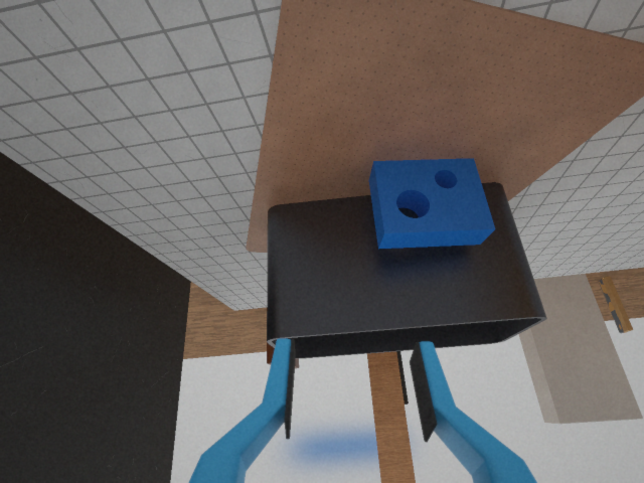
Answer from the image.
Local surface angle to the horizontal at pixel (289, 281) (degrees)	90
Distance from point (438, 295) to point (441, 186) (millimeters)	118
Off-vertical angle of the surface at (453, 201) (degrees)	0
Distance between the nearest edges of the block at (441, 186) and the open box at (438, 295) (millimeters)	16
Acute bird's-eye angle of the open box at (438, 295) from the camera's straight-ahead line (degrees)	86
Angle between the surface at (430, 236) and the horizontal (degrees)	1
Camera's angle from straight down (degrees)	64
